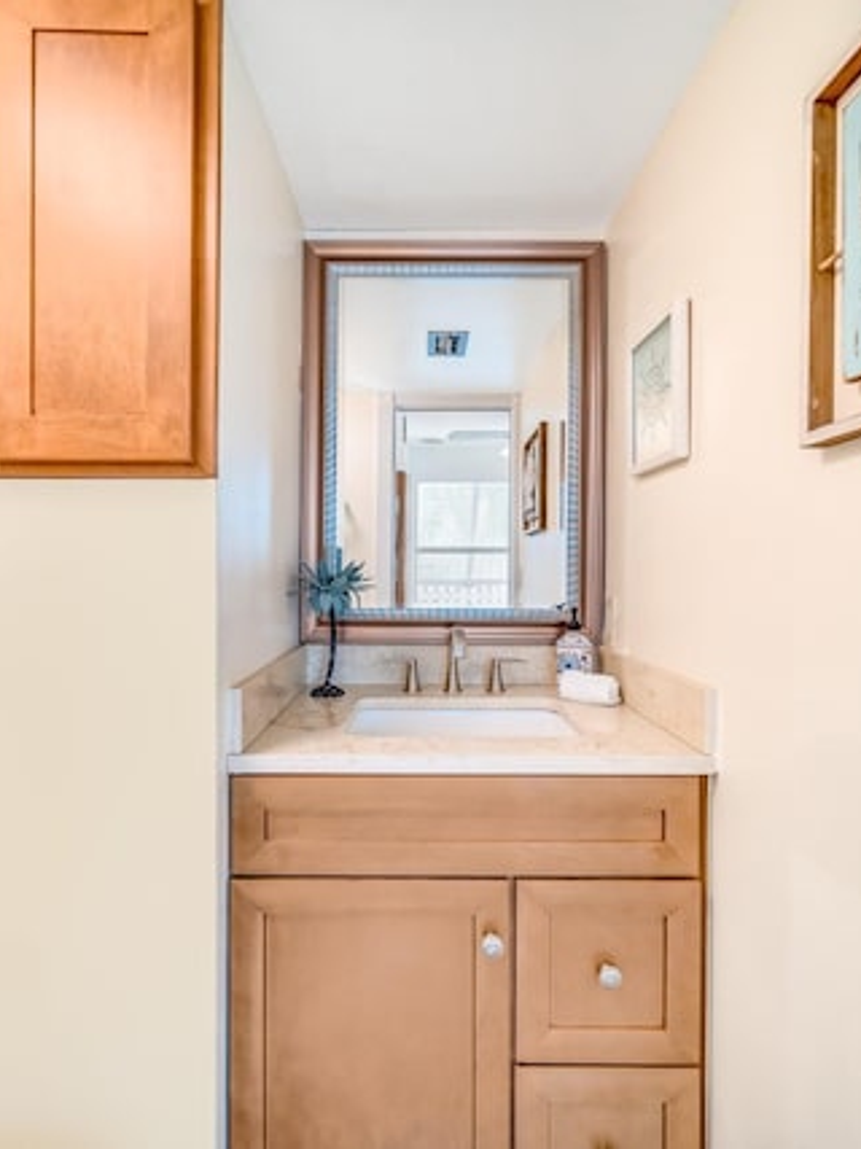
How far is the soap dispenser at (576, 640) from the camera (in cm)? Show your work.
Endpoints: (573, 607), (576, 672)
Real span ≈ 17.8 cm
Span in the image = √((576 - 573)² + (672 - 607)²) = 65 px
Focal length ≈ 680 px
Distance from the camera = focal length · real span / span in the image = 680 · 17.8 / 65 = 186.2 cm
